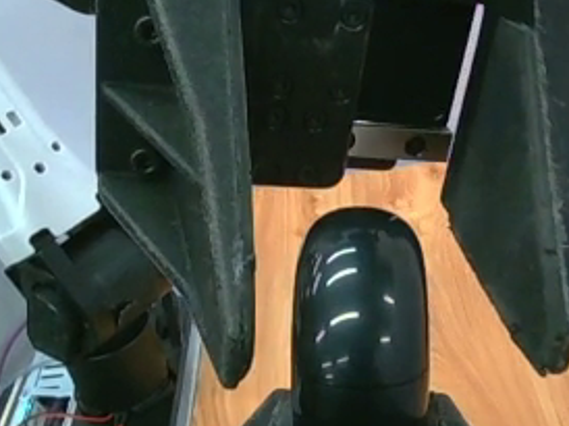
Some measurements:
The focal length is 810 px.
- How far away from the viewer does pixel <183, 48> sit? A rough figure will do. Say it as you would aloud.
- Six inches.
- What's the length of the vector from pixel <443, 94> to pixel <28, 215>? A rough figure will do. Say it as you would aloud.
- Thirteen inches.
- Work out how much farther pixel <28, 215> lies from the camera than pixel <399, 48> does. A rough figure will do. Say it as you would aloud.
- Eleven inches.
- Pixel <192, 169> is less than 9 inches from camera, true?
- Yes.
